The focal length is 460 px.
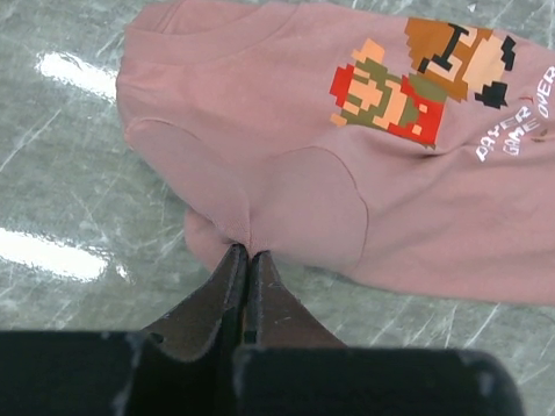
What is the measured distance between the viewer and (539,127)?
0.416 metres

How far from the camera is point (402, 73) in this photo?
384 millimetres

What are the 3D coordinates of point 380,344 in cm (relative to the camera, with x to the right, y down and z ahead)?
(9.3, 12.4, 41.4)

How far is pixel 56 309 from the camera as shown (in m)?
0.347

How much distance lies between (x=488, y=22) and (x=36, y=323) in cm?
46.7

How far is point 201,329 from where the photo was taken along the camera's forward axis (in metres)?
0.081

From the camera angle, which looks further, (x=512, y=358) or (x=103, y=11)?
(x=512, y=358)

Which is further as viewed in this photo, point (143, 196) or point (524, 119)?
point (524, 119)

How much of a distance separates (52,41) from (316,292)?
11.36 inches

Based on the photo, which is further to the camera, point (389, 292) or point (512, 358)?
point (512, 358)

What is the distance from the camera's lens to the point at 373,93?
1.228ft

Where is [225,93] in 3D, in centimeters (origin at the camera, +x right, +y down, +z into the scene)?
(-3.9, -8.7, 34.3)

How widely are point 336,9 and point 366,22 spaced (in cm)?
2.8

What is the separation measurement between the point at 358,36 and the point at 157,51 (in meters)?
0.164

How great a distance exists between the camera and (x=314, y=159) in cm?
35.1

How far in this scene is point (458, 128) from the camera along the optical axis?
0.391 meters

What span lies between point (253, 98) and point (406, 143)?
13.0 centimetres

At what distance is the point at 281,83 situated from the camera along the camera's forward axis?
35.7cm

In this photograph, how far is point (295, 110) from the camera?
1.174 ft

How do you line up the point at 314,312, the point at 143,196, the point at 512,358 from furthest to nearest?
the point at 512,358 > the point at 314,312 > the point at 143,196

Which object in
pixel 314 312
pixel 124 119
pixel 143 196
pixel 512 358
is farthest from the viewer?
pixel 512 358

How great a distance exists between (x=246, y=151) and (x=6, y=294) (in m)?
0.211

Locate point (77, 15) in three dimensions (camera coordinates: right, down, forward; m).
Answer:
(-0.150, -0.144, 0.335)
